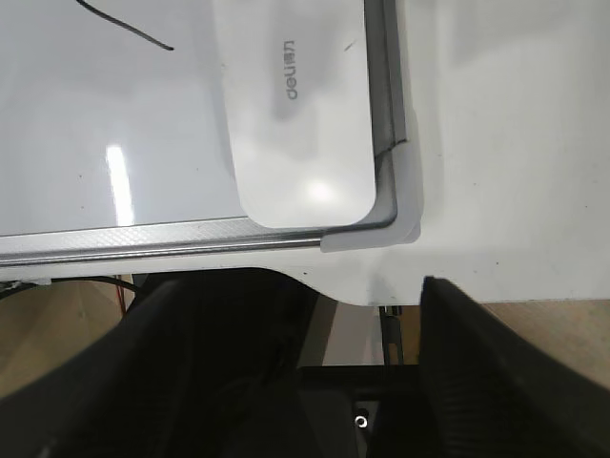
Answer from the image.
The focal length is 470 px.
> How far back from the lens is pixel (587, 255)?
Approx. 8.6 inches
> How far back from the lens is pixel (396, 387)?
Approx. 10.2 inches
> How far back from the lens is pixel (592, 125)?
Approx. 8.1 inches
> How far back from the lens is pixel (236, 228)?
Approx. 9.3 inches
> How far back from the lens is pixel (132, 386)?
Approx. 3.3 inches
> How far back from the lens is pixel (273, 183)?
Approx. 7.9 inches
